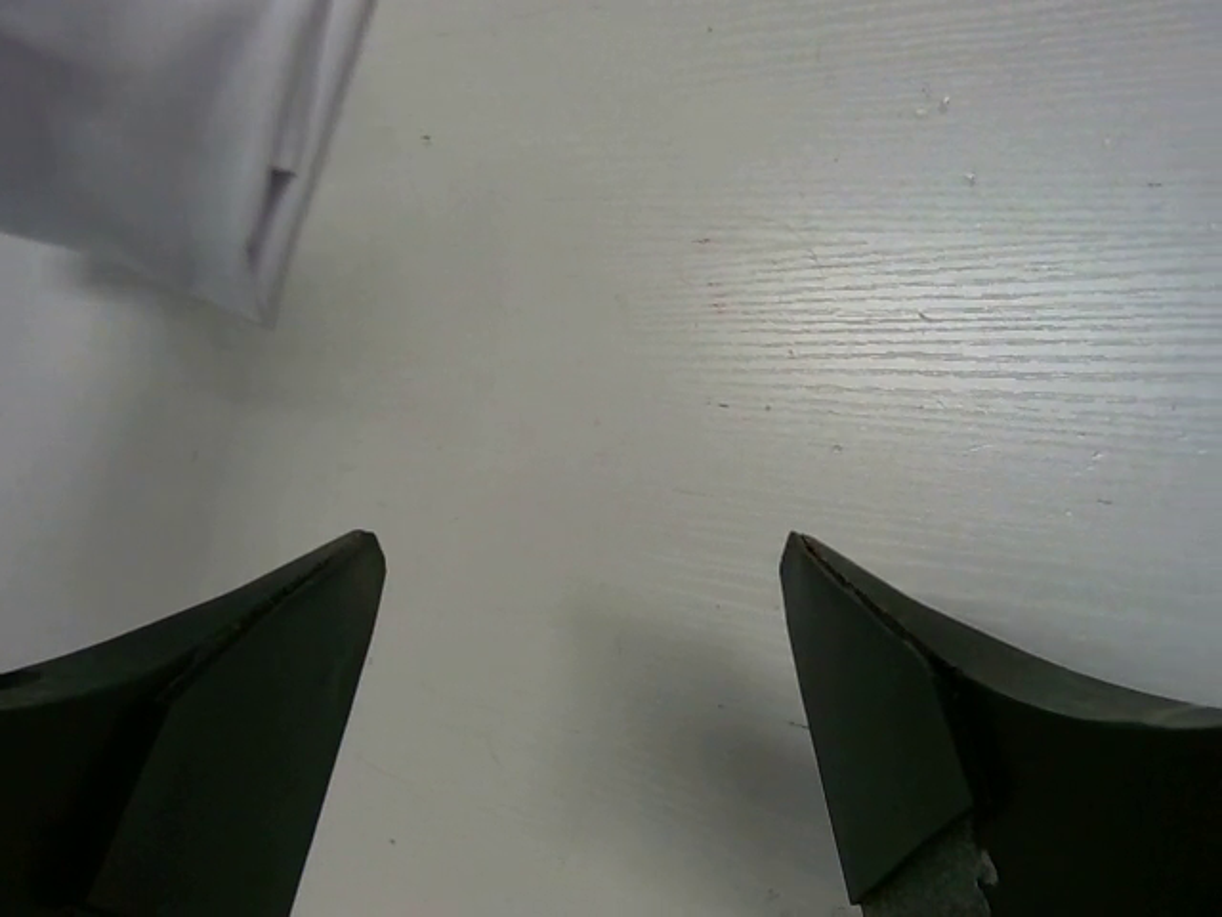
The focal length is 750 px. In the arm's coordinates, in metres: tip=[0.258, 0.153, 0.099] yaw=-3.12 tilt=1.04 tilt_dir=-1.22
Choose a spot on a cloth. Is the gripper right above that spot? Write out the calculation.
Cloth: at (167, 125)
Where the gripper would land: (731, 542)
Offset right in the image ~ -0.230 m
Offset up in the image ~ 0.171 m
Image right, in the arm's axes = (cos(yaw), sin(yaw)) = (cos(-3.12), sin(-3.12)) = (-1.000, -0.022)
Image up, in the arm's axes = (-sin(yaw), cos(yaw)) = (0.022, -1.000)
Move = offset right * image right + offset up * image up = -0.230 * (-1.000, -0.022) + 0.171 * (0.022, -1.000) = (0.234, -0.166) m
New position = tip + move = (0.258, 0.153) + (0.234, -0.166) = (0.492, -0.013) m
Distance to move = sqrt(0.234**2 + (-0.166)**2) = 0.287 m
Lined up (within 0.02 m)? 0.287 >= 0.02, so no
